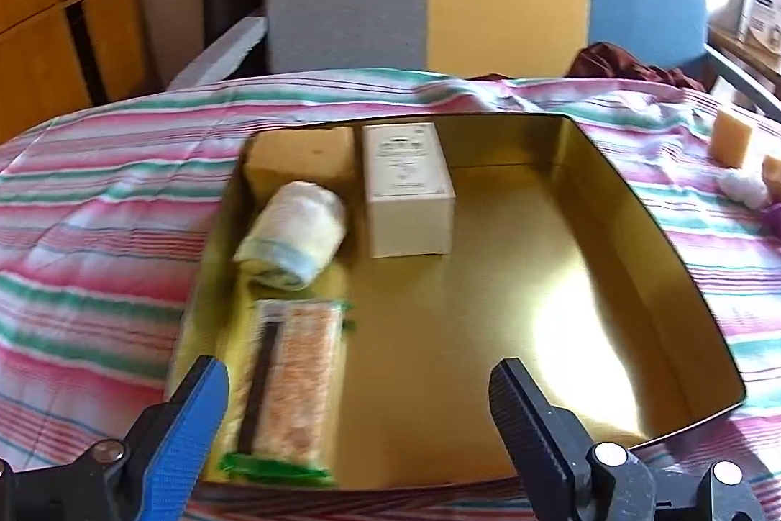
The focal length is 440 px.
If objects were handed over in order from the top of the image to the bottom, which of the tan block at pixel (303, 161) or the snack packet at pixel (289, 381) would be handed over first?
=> The tan block
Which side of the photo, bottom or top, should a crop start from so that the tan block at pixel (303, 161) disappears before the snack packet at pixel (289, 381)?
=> Top
